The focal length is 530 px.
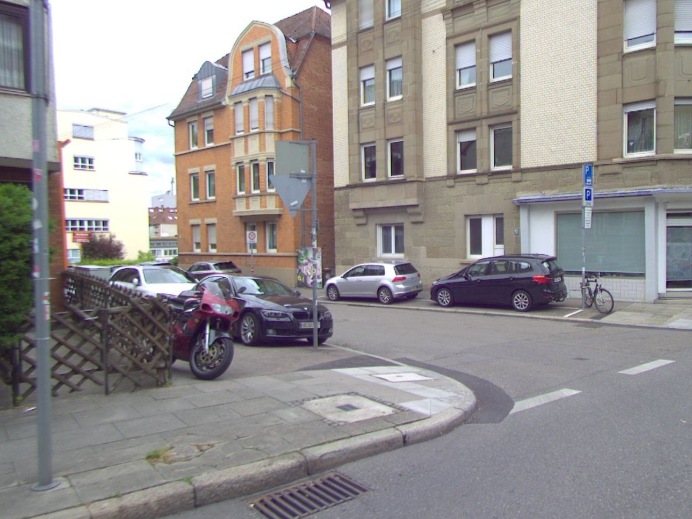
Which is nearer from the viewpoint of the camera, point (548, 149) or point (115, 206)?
point (548, 149)

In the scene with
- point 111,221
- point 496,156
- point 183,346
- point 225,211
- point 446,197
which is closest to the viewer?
point 183,346

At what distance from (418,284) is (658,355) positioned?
37.4ft

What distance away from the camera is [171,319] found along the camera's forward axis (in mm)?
7653

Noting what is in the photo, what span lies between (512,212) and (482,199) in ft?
4.41

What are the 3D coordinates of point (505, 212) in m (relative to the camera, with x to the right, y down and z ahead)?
(5.94, -1.67, 19.41)

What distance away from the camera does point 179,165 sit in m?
35.0

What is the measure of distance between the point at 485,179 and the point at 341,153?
7882 mm

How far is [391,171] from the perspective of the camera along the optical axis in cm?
2269

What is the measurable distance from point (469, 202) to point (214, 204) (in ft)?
57.6

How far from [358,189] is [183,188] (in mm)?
15595

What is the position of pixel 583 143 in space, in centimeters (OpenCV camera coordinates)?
(793, -371, 1725)

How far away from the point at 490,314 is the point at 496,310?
0.24m

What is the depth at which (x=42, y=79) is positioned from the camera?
3502mm

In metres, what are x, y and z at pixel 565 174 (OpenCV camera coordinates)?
(7.51, -2.81, 17.74)

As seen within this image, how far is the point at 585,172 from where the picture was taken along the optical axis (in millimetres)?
15323

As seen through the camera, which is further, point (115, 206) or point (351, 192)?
point (115, 206)

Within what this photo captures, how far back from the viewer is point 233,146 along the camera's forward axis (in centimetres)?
2948

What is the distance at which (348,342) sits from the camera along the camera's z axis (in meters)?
11.2

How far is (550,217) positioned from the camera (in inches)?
716

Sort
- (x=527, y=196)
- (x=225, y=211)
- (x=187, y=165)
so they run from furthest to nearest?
(x=187, y=165) > (x=225, y=211) > (x=527, y=196)

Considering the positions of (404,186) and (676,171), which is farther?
(404,186)

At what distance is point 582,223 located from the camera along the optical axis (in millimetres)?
17625
